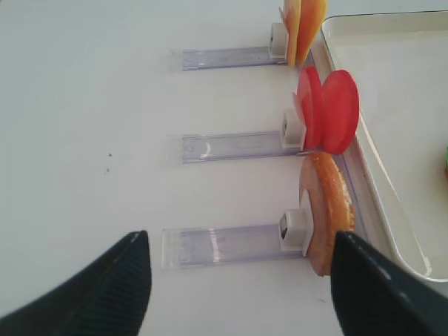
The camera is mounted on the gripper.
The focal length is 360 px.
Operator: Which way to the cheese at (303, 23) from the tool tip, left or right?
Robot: Right.
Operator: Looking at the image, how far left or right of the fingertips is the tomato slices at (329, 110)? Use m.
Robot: 0.091 m right.
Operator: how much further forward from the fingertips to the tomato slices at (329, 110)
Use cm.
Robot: About 24.4 cm.
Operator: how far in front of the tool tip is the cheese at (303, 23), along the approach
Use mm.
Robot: About 343 mm.
